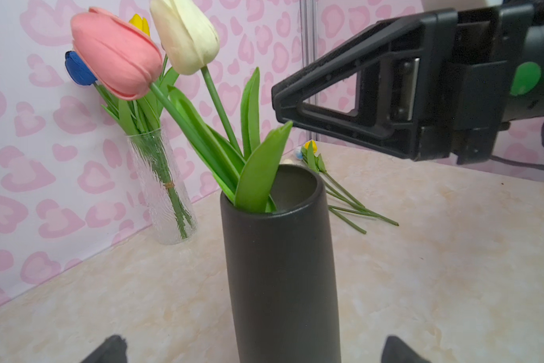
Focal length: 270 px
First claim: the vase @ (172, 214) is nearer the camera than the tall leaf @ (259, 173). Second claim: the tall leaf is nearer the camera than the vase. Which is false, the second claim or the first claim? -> the first claim
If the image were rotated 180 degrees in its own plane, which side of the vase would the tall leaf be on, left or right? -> left
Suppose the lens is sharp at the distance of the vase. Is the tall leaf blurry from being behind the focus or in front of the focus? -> in front of the focus
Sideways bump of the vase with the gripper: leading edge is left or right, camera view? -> left
